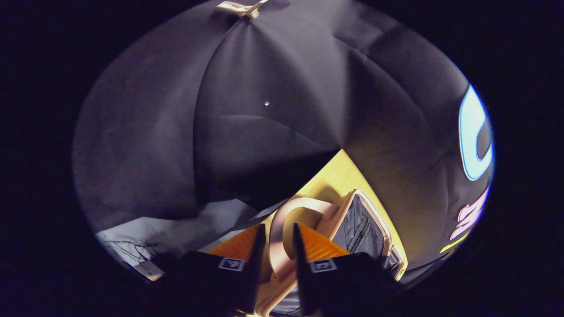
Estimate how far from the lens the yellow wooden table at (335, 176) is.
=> 36.1 cm
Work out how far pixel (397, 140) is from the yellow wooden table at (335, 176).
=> 22.0 cm
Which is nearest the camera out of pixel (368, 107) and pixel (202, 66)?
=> Pixel (202, 66)
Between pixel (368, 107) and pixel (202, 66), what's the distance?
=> 40.7 cm
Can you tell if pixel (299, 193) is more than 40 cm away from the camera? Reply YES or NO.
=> NO
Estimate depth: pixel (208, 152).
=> 38.3 cm
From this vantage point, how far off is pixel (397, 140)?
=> 29.0 cm
